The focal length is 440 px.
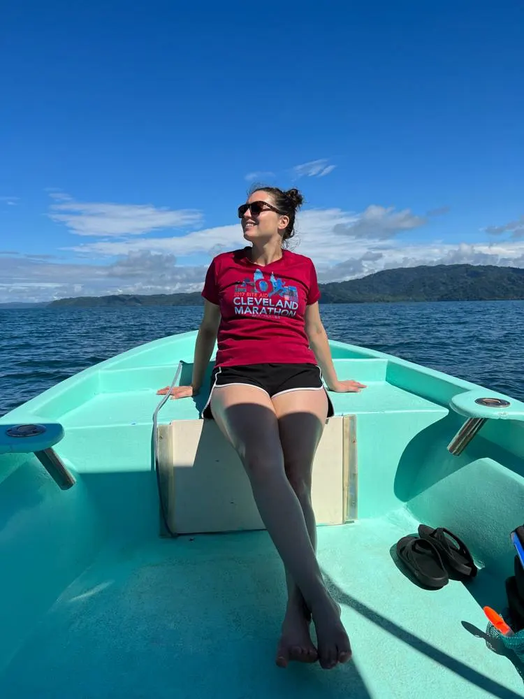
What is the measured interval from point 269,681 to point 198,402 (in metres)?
1.55

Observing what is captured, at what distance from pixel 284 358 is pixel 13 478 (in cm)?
117

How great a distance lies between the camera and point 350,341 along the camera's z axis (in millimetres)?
18031

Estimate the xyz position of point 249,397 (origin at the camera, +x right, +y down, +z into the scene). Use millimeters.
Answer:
(-52, 191, 1754)

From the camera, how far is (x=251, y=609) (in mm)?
1567

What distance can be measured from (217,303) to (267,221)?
479 millimetres

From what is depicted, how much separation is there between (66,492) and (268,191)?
1704 mm

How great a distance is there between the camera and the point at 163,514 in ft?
6.60

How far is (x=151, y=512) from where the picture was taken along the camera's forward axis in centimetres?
204

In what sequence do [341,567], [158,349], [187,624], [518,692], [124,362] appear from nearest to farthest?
[518,692] → [187,624] → [341,567] → [124,362] → [158,349]

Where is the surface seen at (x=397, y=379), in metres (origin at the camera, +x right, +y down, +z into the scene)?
(0.95, 0.21, 3.06)

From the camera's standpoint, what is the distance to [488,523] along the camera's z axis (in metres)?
1.81

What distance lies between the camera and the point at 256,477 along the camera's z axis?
1.46 m

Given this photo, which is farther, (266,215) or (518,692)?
(266,215)

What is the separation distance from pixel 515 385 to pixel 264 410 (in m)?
9.99

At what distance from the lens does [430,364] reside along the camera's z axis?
12633 millimetres

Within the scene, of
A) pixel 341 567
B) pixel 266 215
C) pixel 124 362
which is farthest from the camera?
pixel 124 362

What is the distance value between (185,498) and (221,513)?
18 centimetres

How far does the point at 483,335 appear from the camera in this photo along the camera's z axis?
2095 centimetres

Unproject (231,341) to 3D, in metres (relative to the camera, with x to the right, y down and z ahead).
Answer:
(-0.14, -0.04, 2.06)

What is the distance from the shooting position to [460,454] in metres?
2.10

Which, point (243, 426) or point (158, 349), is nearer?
point (243, 426)

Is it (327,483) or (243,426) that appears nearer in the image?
(243,426)
